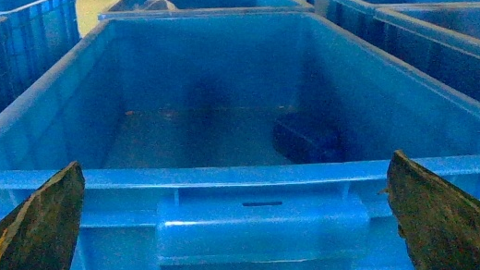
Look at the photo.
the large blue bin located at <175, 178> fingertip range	7.7 cm.
